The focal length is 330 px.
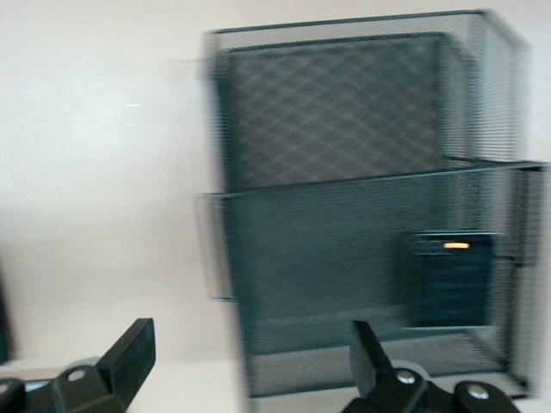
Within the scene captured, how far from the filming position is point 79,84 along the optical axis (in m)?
0.361

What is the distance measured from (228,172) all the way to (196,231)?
10.6 cm

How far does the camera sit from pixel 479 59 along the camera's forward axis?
0.311 m

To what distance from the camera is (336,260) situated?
402 mm

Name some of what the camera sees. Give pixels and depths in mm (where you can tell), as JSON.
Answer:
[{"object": "black mesh basket", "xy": [345, 171]}, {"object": "black flip phone", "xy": [448, 278], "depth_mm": 265}]

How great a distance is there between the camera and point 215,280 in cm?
41.0

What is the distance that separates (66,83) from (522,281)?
1.596ft

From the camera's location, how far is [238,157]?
1.247ft

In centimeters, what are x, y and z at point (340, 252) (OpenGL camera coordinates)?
(7.5, -5.4, -40.1)

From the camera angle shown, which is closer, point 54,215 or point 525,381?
point 525,381

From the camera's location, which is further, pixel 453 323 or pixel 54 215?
pixel 54 215

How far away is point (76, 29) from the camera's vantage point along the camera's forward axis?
351mm

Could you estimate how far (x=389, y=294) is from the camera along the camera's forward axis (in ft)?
1.368

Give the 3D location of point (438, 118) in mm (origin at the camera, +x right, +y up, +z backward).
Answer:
(184, 103, -379)

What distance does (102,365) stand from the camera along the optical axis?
11.4 centimetres

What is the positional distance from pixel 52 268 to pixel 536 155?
23.52 inches

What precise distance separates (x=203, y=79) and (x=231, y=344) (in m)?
0.324

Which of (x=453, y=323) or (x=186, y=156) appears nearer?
(x=453, y=323)
